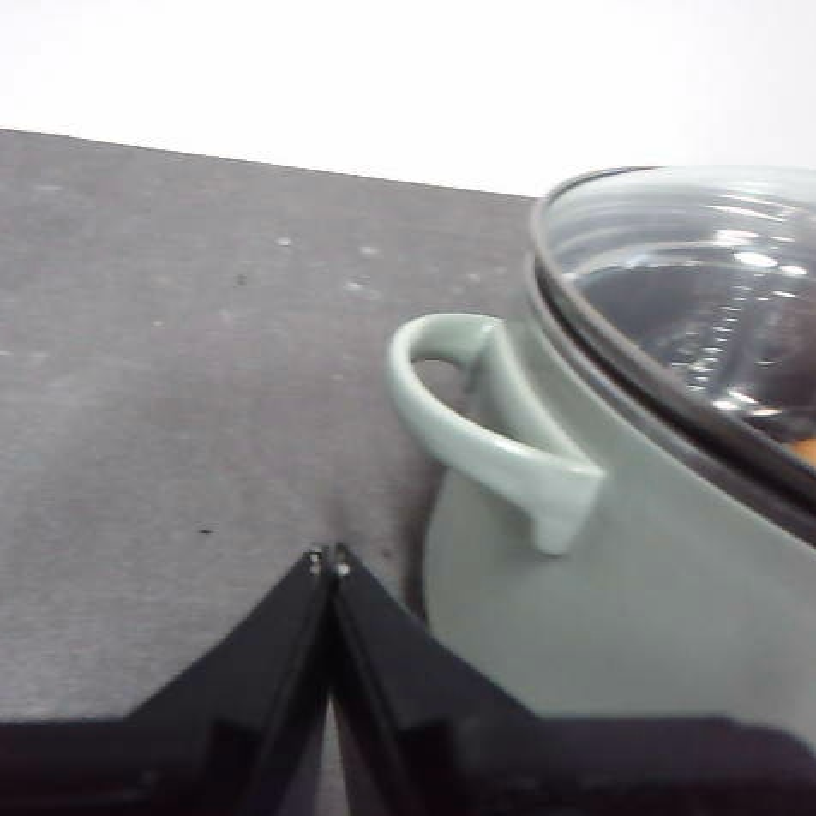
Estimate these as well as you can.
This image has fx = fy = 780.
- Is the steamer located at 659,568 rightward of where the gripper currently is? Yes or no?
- Yes
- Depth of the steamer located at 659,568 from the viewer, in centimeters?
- 16.5 centimeters
